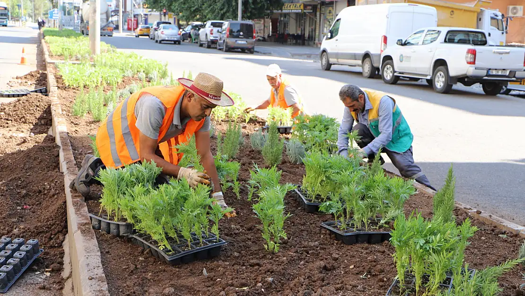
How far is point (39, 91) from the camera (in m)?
11.50
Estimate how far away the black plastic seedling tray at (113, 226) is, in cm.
378.5
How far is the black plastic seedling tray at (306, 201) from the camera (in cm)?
443.4
